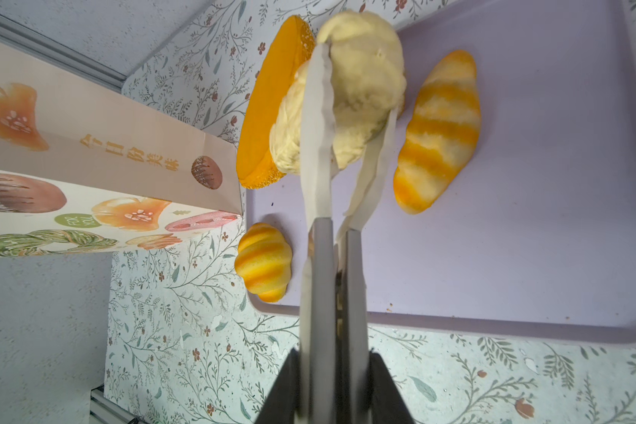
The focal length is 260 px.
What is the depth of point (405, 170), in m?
0.222
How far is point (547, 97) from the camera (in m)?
0.198
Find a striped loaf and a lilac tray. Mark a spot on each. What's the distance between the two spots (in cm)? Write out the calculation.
Striped loaf: pixel (439, 130), depth ≈ 20.3 cm
Lilac tray: pixel (545, 244), depth ≈ 19.2 cm
Difference across the image ≈ 11.3 cm
Depth difference = 20.3 - 19.2 = 1.1 cm
Straight-line distance = sqrt(difference across the image^2 + depth difference^2) = sqrt(11.3^2 + 1.1^2) = 11.4 cm
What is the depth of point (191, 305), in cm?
42.2
